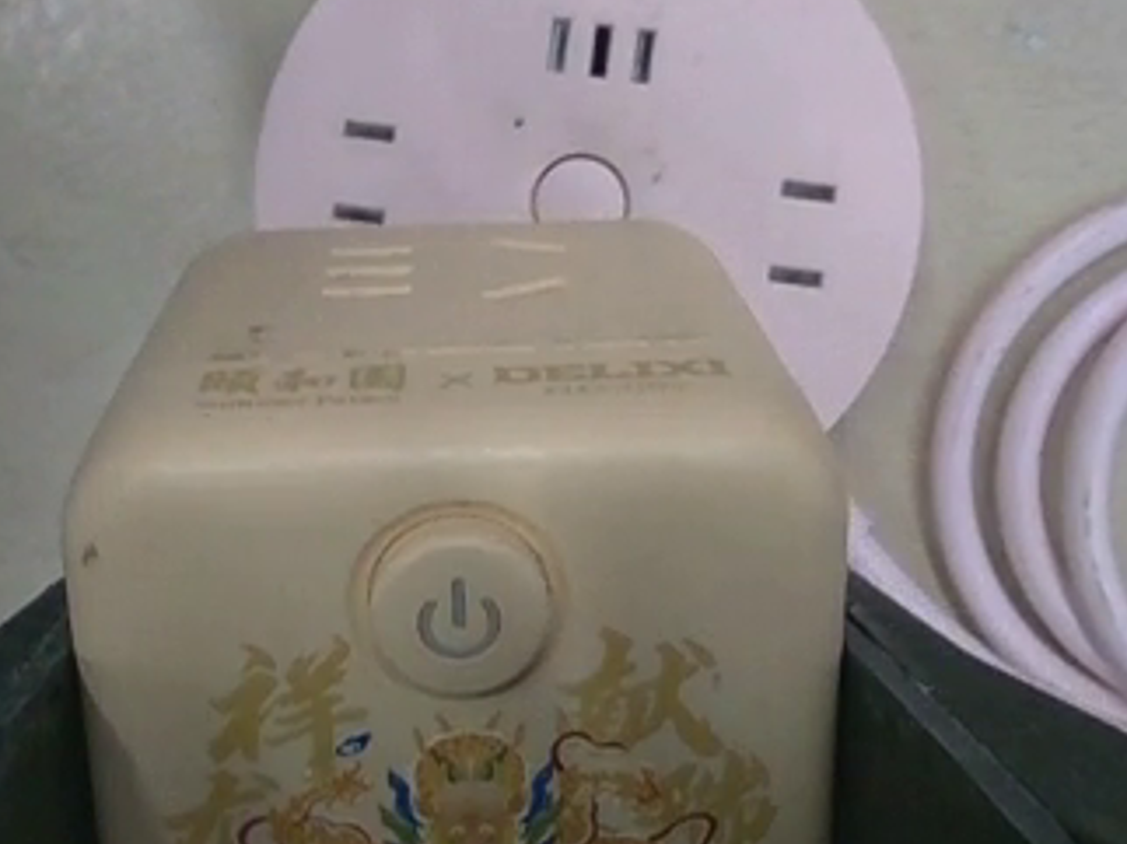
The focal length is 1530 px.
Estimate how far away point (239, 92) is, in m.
0.263
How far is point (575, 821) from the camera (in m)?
0.107
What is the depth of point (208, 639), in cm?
10.3
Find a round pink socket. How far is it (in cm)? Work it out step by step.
Location: (589, 54)
Edge pixels: (322, 0), (921, 207)
Apparent size = √((921 - 322)² + (207 - 0)²) = 634 px
True size ≈ 9.4 cm
Distance = focal length · true size / apparent size = 1530 · 9.4 / 634 = 22.7 cm
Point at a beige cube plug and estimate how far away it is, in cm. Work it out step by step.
Location: (456, 499)
Edge pixels: (82, 663), (841, 631)
Apparent size = √((841 - 82)² + (663 - 631)²) = 760 px
True size ≈ 5.3 cm
Distance = focal length · true size / apparent size = 1530 · 5.3 / 760 = 10.7 cm
